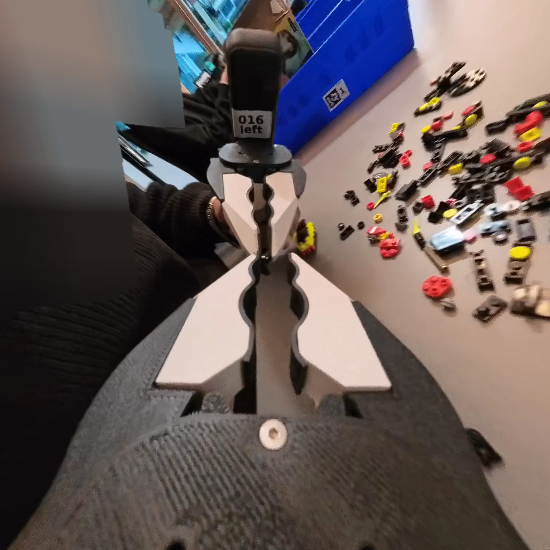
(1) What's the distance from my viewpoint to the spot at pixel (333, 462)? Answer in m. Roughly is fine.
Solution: I'd say 0.05 m.
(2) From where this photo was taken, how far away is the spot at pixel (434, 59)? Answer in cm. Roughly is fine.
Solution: Around 32 cm.
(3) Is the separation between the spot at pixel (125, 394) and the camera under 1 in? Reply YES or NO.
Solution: NO
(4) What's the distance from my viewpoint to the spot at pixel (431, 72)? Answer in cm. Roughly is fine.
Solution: The depth is 31 cm.
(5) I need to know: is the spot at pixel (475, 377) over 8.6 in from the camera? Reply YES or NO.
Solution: NO
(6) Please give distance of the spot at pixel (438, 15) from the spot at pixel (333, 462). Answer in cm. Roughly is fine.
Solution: 63 cm or so.
